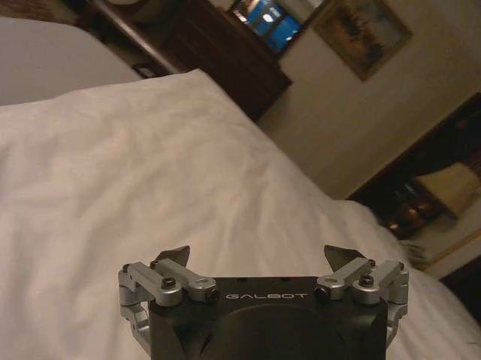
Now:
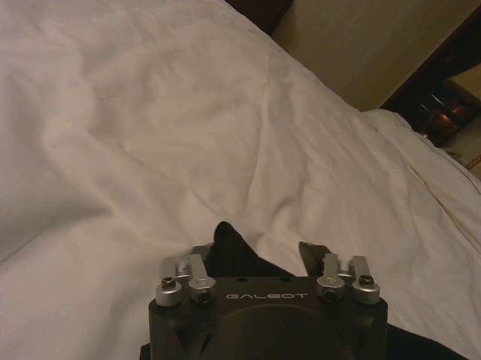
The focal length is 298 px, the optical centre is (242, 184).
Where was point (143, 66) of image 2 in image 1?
[127, 196]
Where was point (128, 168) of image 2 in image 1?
[92, 316]
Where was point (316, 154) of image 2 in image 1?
[268, 270]
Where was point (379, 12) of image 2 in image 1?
[363, 106]
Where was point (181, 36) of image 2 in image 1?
[170, 147]
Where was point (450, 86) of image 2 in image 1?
[418, 184]
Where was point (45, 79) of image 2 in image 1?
[43, 227]
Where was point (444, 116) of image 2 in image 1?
[412, 210]
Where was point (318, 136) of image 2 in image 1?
[276, 246]
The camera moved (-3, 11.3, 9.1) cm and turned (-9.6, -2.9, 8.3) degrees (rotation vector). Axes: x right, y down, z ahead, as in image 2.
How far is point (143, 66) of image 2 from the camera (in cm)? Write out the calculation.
In image 1: (127, 196)
Lens distortion: small
Without the rotation = (127, 196) rotated by (9.6, 2.9, -8.3) degrees = (143, 161)
Parallax in y = 161 - 66 = 95 px
Pixels from centre = 161 - 184 = -23 px
Depth = (focal length * move down - pixels from centre * move ahead) / parallax = (298 * 11.3 - (-23) * 9.1) / 95 = (3367.4 - (-209.3)) / 95 = 3576.7 / 95 = 37.6 cm
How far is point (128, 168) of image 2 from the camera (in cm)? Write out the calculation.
In image 1: (92, 316)
Lens distortion: small
Without the rotation = (92, 316) rotated by (9.6, 2.9, -8.3) degrees = (134, 275)
Parallax in y = 275 - 168 = 107 px
Pixels from centre = 275 - 184 = 91 px
Depth = (focal length * move down - pixels from centre * move ahead) / parallax = (298 * 11.3 - 91 * 9.1) / 107 = (3367.4 - 828.1) / 107 = 2539.3 / 107 = 23.7 cm
